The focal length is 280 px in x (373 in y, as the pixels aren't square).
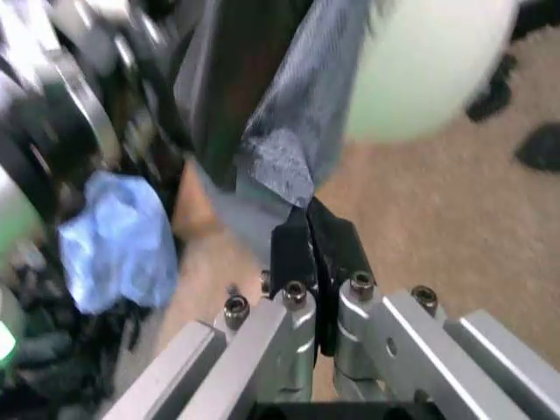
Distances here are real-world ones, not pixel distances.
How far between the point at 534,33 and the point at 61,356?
1.096 meters

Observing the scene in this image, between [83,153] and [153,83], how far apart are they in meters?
0.062

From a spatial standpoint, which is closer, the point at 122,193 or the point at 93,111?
the point at 93,111

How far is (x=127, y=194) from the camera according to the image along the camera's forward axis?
0.681 metres

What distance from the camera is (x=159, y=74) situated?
21.3 cm

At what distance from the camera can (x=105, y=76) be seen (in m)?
0.198

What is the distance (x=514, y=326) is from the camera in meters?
0.340

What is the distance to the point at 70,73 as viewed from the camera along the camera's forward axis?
18.6 cm

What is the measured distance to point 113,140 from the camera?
0.672ft

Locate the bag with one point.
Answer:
[289, 131]

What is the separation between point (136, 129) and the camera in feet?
0.789

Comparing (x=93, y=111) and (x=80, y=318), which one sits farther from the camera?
(x=80, y=318)

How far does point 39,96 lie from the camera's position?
0.554 ft

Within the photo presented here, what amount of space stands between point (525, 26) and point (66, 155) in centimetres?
67.5

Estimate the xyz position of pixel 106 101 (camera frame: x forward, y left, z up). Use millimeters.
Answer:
(204, 124, 61)

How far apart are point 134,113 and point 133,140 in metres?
0.021

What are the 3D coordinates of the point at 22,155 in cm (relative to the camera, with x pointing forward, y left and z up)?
(15.6, 14.2, 2.4)
